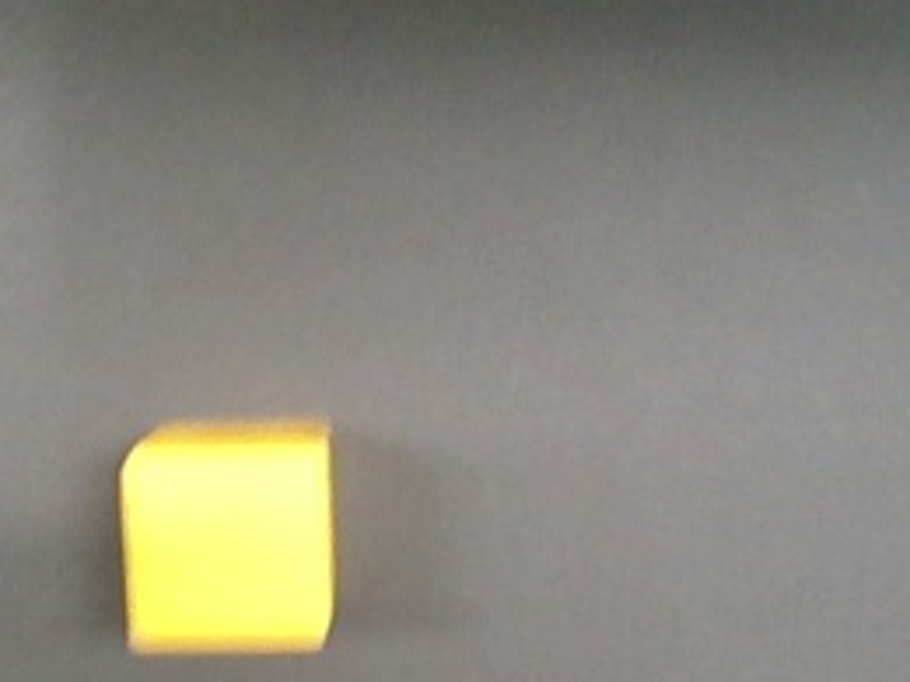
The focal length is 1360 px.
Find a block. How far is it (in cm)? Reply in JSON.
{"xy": [229, 501], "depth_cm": 33.7}
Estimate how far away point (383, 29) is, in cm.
36.8
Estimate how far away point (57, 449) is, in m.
0.39
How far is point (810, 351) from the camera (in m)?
0.38
